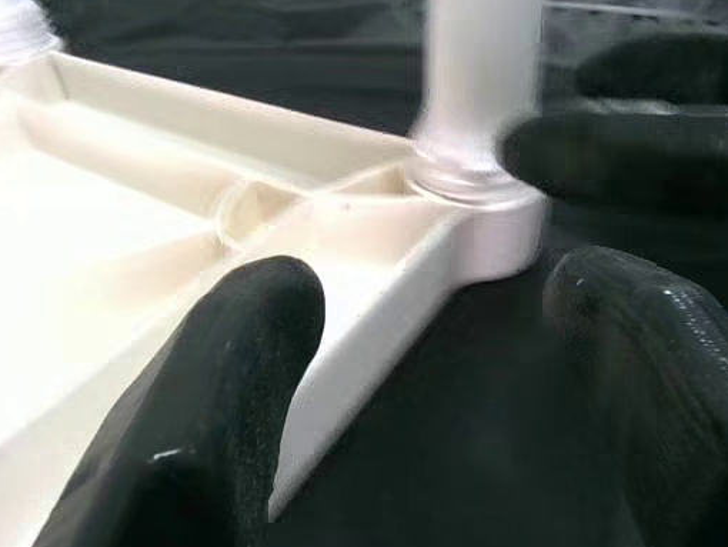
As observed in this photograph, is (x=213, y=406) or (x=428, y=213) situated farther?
(x=428, y=213)

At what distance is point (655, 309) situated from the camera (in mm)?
70

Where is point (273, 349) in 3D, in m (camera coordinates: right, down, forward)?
(-0.012, 0.010, 0.077)

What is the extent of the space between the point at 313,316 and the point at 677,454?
5.4cm

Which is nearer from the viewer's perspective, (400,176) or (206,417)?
(206,417)

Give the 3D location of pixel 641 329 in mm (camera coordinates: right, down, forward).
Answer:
(34, 7, 70)

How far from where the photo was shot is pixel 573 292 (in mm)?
89

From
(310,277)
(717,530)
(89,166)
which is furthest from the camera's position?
(89,166)

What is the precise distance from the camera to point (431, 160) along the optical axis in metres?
0.208

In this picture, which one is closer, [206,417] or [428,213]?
[206,417]

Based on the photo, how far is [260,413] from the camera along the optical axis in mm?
70

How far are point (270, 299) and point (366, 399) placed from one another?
0.110 metres

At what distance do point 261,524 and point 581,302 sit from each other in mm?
54

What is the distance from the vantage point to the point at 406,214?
212 millimetres

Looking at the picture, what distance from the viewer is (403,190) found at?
22.1cm

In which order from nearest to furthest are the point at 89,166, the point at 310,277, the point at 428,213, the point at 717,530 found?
the point at 717,530 → the point at 310,277 → the point at 428,213 → the point at 89,166

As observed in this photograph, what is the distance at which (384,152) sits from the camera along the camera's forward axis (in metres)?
0.227

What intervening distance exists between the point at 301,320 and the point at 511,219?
13.0 centimetres

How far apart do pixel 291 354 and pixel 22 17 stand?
0.345m

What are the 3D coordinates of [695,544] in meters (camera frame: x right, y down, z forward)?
(0.035, 0.028, 0.061)

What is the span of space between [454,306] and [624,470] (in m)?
0.139

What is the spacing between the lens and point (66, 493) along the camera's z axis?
0.204 ft

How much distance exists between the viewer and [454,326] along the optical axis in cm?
20.6
